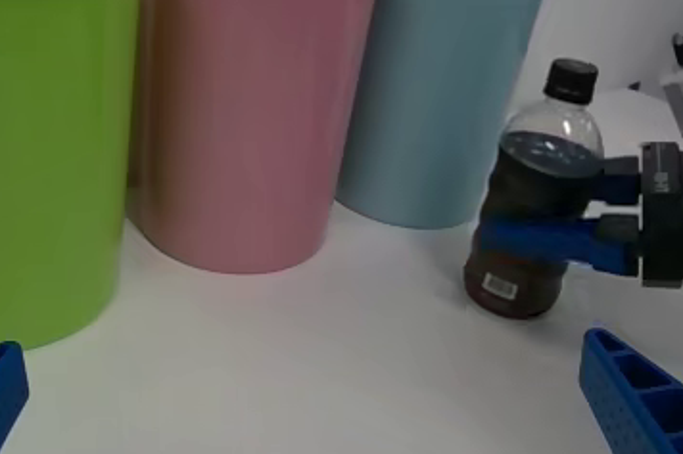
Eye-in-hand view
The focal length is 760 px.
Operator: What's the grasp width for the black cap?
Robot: 1 inch.
